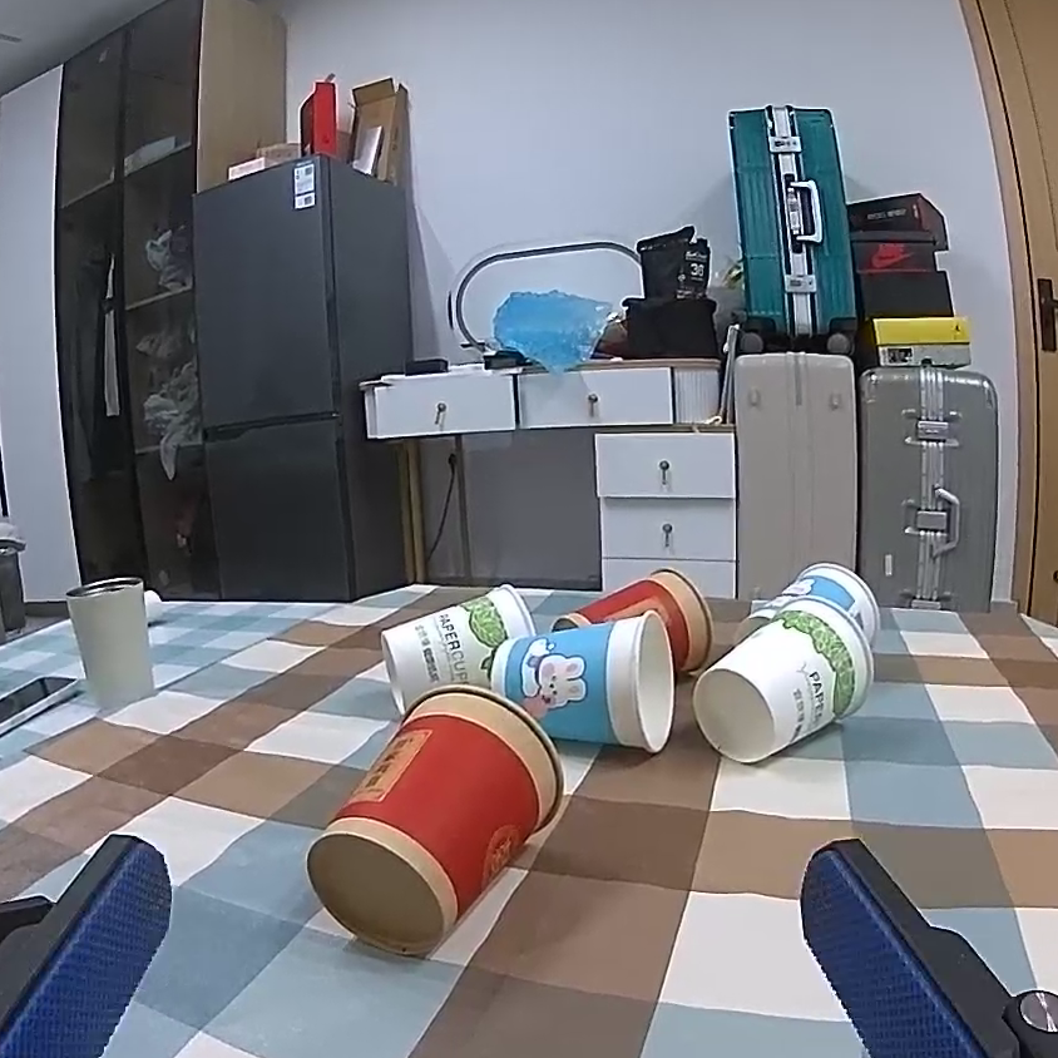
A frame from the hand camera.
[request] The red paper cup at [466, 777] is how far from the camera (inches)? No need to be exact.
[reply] Estimated at 11in.
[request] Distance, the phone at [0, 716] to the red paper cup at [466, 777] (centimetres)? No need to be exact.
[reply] About 74cm apart.
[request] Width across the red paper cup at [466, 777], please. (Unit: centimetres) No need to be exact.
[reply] The red paper cup at [466, 777]: about 6cm.
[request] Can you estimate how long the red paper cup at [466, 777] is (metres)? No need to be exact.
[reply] It's 0.11m long.
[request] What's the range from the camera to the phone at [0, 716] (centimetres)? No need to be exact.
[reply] 76cm.
